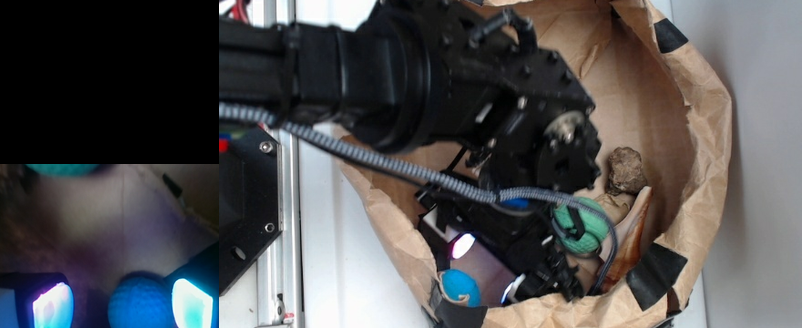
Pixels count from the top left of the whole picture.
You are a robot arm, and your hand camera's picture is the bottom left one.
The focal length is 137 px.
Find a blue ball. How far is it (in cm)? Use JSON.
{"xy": [137, 304], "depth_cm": 7.4}
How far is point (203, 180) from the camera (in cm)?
6.5
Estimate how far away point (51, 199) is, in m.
0.087
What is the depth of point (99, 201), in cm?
8.1
